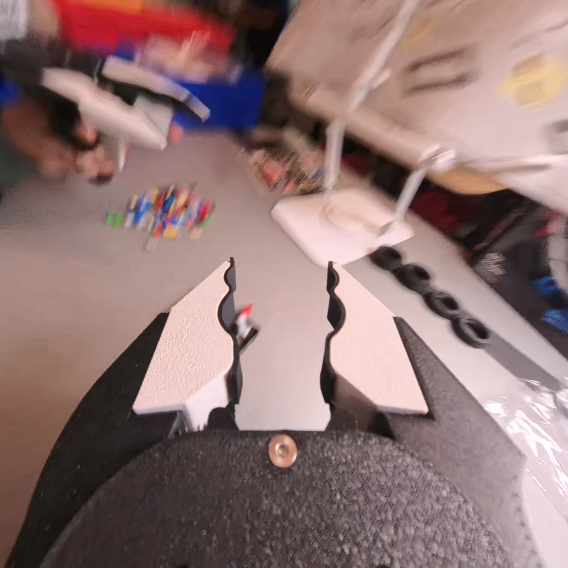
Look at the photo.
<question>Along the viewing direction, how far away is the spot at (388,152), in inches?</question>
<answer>11.0in.</answer>
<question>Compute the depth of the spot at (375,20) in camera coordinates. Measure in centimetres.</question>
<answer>25.4cm.</answer>
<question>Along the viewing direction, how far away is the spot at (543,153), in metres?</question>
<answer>0.204m.</answer>
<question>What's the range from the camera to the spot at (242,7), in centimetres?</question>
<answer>247.4cm.</answer>
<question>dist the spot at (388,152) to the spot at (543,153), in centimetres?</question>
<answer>13.2cm.</answer>
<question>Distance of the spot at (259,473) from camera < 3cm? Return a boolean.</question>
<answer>False</answer>
